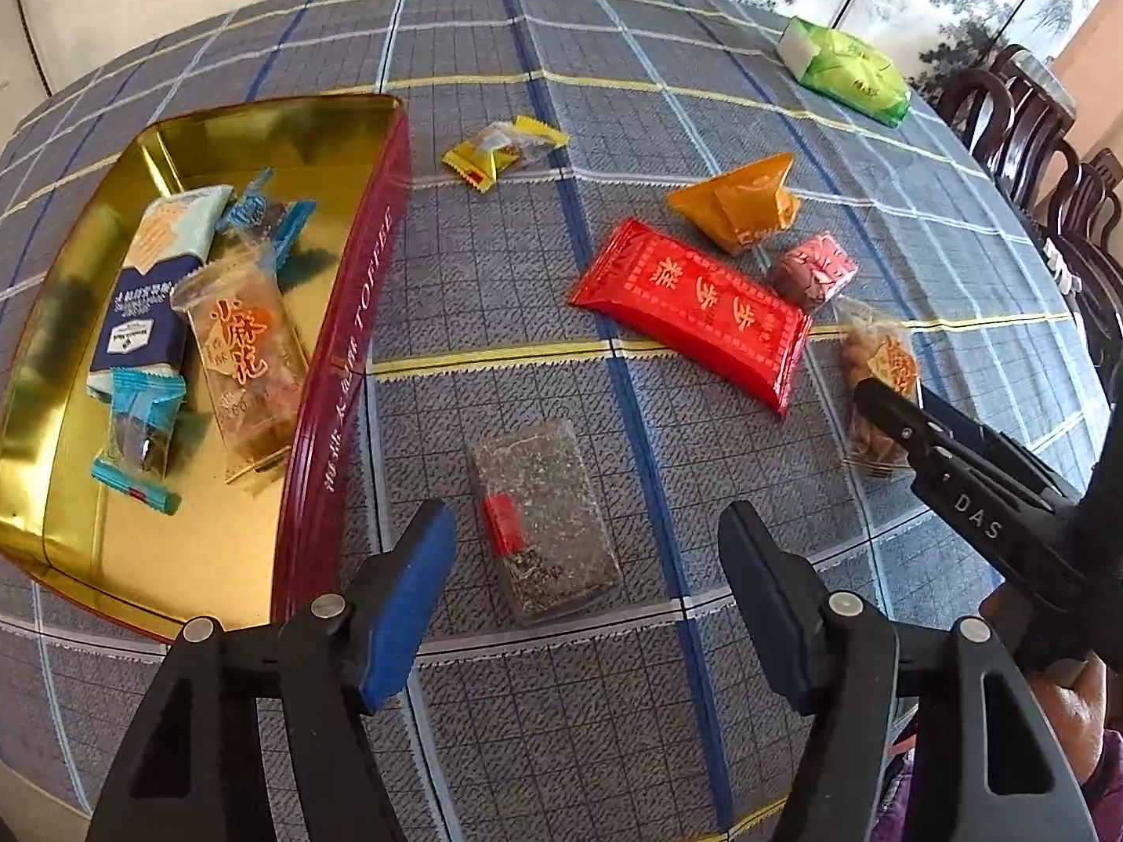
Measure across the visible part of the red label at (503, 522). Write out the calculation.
Real size ~ 2.3 cm
Edge pixels: (496, 494), (511, 554)
Size in pixels = sqrt((511 - 496)**2 + (554 - 494)**2) = 62 px
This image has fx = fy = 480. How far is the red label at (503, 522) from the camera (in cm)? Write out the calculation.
Distance = focal length * real size / size in pixels = 480 * 2.3 / 62 = 17.8 cm
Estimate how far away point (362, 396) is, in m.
0.177
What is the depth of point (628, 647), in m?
0.157
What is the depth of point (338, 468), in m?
0.151
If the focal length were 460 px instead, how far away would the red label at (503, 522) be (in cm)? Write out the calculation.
Distance = focal length * real size / size in pixels = 460 * 2.3 / 62 = 17.1 cm
